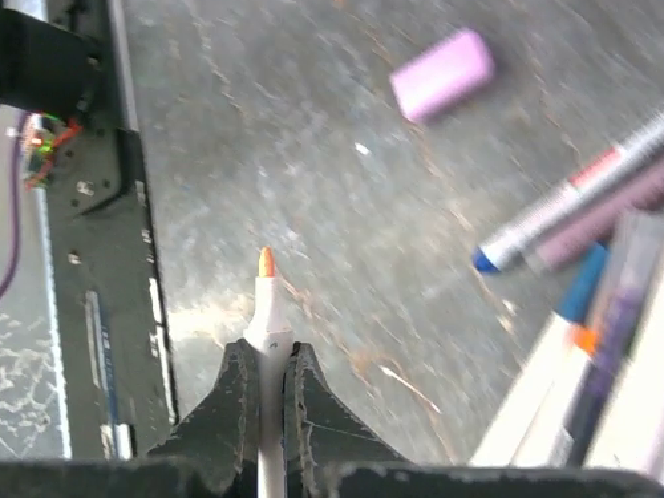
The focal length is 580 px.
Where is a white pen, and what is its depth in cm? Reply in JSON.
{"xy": [635, 426], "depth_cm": 19.4}
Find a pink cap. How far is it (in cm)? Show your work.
Position in the image: (448, 72)
Edges: (399, 102), (486, 47)
Span in the image = √((486 - 399)² + (102 - 47)²) = 103 px
Physical span ≈ 4.1 cm
Distance from the camera = focal length · physical span / span in the image = 580 · 4.1 / 103 = 23.1 cm
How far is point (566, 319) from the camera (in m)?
0.22
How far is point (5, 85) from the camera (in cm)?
35.8
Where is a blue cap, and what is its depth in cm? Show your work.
Position in the image: (573, 307)
Edges: (567, 318), (606, 249)
Span in the image = √((606 - 567)² + (318 - 249)²) = 79 px
Physical span ≈ 2.9 cm
Distance from the camera = focal length · physical span / span in the image = 580 · 2.9 / 79 = 21.3 cm
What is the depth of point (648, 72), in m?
0.21
